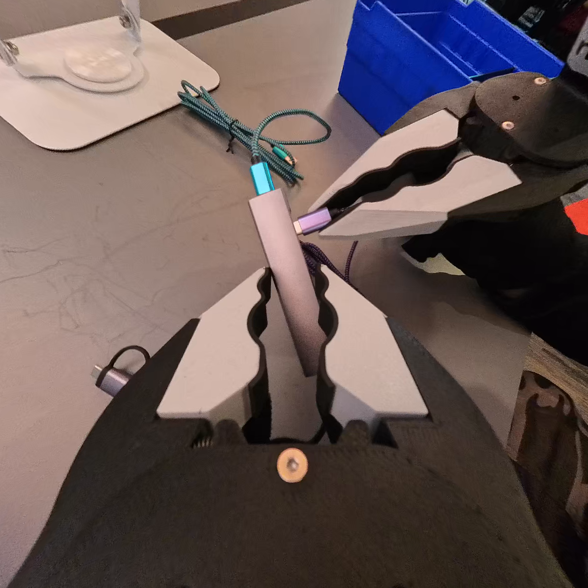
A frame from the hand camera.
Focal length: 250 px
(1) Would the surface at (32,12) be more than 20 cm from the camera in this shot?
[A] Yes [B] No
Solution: [A]
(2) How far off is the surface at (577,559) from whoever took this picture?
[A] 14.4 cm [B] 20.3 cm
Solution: [B]
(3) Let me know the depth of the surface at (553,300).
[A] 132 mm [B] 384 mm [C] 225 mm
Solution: [C]
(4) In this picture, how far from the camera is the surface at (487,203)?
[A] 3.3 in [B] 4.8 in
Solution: [B]
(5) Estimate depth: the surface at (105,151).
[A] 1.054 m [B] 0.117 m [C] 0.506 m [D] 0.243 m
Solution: [D]
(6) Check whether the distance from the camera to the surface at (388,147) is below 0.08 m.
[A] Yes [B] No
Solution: [B]
